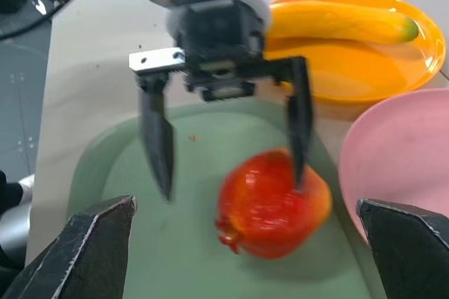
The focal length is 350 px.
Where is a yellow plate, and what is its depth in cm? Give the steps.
Position in the image: (408, 63)
Endpoints: (286, 40), (444, 55)
Size in pixels = √((444 - 286)² + (55 - 40)²) = 159 px
Physical size ≈ 15.5 cm
Depth = focal length · physical size / size in pixels = 350 · 15.5 / 159 = 34.1 cm
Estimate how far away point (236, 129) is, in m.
0.304
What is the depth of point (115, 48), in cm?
40.2
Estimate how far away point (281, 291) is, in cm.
21.9
